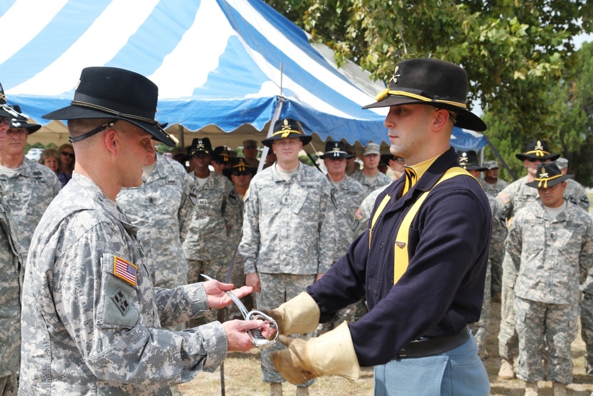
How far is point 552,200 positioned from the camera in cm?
530

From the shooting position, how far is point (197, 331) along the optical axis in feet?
6.52

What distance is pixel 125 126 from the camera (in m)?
2.02

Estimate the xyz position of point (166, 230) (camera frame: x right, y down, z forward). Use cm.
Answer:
(-114, 28, 494)

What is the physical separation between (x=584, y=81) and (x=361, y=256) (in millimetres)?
32265

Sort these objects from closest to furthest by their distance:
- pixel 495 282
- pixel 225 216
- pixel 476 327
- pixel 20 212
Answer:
pixel 20 212
pixel 476 327
pixel 225 216
pixel 495 282

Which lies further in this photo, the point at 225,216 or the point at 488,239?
the point at 225,216

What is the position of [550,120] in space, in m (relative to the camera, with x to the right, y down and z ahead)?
(10.38, -3.15, 22.95)

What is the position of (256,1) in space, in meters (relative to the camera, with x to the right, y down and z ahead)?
(-0.62, -3.04, 8.70)

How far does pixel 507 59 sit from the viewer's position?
9.31 metres

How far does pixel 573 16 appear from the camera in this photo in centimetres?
1064

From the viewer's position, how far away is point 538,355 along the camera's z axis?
17.6ft

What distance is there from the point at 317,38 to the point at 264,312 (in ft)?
26.2

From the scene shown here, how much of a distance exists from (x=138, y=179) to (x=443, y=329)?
129 centimetres

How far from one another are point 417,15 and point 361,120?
354cm

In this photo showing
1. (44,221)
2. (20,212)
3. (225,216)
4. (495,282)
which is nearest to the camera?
(44,221)

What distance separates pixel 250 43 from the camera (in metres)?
6.90

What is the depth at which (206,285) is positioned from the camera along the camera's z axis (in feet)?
8.10

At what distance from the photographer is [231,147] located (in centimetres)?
1311

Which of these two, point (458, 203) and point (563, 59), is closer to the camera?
point (458, 203)

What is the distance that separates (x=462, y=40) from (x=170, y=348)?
857 centimetres

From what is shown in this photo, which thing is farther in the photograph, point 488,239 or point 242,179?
point 242,179

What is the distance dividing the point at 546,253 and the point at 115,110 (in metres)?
4.55
